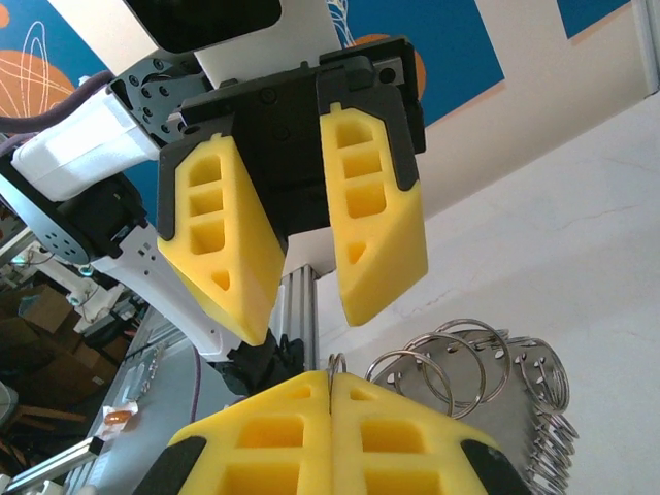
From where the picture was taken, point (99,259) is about 42 centimetres away.
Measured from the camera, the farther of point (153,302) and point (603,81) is point (603,81).
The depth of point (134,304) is 131 centimetres.
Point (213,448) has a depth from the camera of 6 centimetres.
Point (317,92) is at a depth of 14 centimetres.
